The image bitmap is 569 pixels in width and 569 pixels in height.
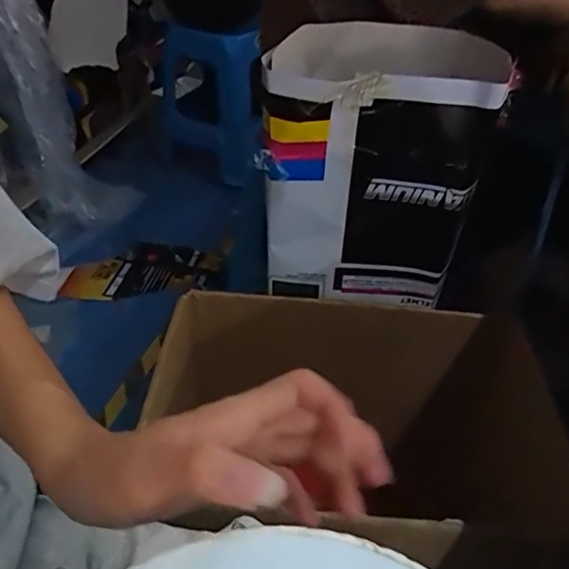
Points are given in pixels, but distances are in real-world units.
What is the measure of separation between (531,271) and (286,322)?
0.683 m

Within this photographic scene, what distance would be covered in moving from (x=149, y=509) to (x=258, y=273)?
5.321ft

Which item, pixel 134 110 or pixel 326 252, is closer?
pixel 326 252

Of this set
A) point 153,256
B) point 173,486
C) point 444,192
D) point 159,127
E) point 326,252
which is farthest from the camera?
point 159,127

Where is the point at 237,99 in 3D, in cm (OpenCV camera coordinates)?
(-15.7, -62.1, 176.9)

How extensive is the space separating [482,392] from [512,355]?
6.9 cm

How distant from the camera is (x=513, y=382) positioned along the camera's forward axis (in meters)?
0.710

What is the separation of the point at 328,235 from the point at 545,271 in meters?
0.663

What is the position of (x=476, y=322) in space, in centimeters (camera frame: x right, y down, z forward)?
(27.3, 5.5, 74.9)

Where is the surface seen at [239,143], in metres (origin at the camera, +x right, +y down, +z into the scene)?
(-0.154, -0.480, 1.801)

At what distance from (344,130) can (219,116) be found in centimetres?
124.1

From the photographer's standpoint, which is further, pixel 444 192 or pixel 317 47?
pixel 317 47

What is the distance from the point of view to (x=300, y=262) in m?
0.797

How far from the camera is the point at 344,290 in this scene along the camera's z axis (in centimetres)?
82.5

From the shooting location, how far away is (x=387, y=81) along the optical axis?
2.085 feet

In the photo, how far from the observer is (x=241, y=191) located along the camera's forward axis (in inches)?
71.70

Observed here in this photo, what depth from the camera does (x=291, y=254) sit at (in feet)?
2.591

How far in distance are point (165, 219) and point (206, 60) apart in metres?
0.589

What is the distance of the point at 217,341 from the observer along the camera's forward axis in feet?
2.690

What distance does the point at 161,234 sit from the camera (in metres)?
2.004

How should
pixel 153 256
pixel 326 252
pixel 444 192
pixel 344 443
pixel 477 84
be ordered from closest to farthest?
pixel 344 443
pixel 477 84
pixel 444 192
pixel 326 252
pixel 153 256

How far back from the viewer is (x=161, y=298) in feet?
4.914

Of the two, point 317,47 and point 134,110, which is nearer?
point 317,47
